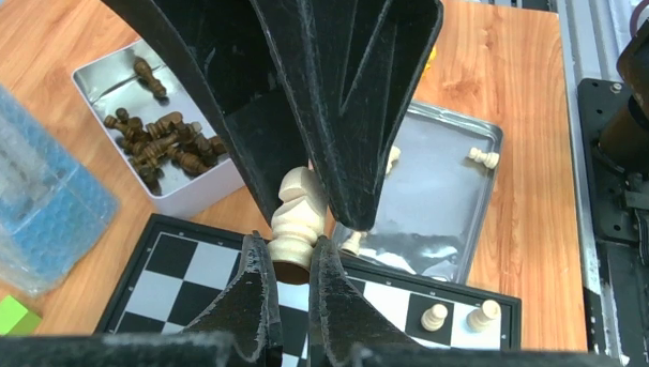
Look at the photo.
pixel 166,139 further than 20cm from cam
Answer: Yes.
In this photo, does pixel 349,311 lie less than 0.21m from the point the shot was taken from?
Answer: Yes.
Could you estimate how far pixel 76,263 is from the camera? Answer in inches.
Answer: That's 15.6in.
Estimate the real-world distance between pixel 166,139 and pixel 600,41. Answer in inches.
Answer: 20.5in
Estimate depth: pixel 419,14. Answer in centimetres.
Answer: The camera is 15.6cm from pixel 419,14.
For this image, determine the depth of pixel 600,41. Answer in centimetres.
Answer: The depth is 57.5cm.
